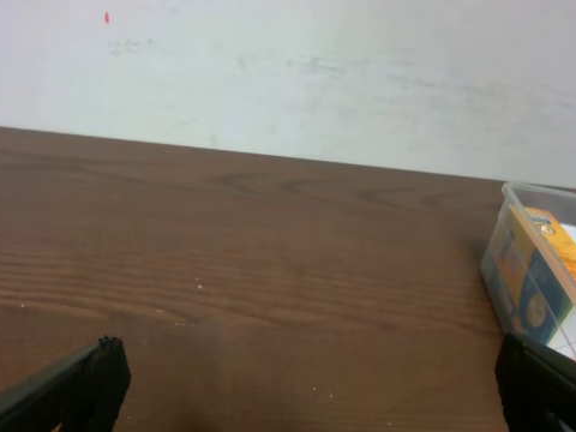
**Which one's further back, the pale wall at (300,72) or the spot at (34,292)? Answer in JSON.**
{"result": "pale wall at (300,72)"}

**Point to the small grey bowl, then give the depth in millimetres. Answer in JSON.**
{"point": null, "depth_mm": null}

**How far away does the spot at (282,28) sit from the point where this was shot, in millimetres? Answer in JSON.**
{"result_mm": 515}

**Which is at less depth: the spot at (13,277) or the spot at (46,395)? Answer in JSON.**
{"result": "spot at (46,395)"}

